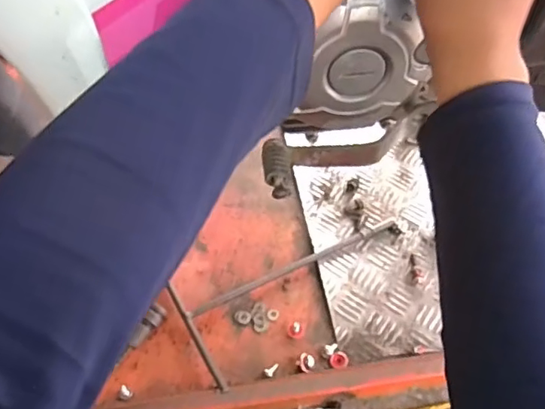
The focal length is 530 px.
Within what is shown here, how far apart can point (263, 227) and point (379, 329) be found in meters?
0.192

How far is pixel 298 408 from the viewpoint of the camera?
93.8cm

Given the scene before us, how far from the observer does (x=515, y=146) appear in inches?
11.27

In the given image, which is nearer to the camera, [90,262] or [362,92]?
[90,262]

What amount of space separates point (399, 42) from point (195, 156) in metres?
0.219

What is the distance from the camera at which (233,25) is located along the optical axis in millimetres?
244

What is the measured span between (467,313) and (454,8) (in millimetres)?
172

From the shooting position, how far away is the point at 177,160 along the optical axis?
21.2cm

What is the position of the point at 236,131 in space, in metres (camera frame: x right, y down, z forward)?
(-0.016, -0.033, 0.241)

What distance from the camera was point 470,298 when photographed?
0.307 meters

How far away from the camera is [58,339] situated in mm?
179

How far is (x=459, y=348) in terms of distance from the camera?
30.9cm

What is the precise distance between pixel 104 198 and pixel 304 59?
0.136m

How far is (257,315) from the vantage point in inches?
23.87

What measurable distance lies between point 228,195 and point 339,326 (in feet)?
0.758

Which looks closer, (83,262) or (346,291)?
(83,262)

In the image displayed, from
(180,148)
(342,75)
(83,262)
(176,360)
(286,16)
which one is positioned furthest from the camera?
(176,360)

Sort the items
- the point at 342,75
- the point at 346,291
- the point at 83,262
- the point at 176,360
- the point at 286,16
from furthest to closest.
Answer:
the point at 346,291
the point at 176,360
the point at 342,75
the point at 286,16
the point at 83,262

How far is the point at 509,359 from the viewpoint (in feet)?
0.919

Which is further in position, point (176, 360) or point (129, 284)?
point (176, 360)

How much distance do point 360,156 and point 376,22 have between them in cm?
10.1

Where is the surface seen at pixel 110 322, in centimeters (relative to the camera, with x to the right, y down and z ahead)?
(-6.1, 4.4, 19.8)

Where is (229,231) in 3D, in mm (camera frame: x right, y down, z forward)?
(-55, 35, 673)
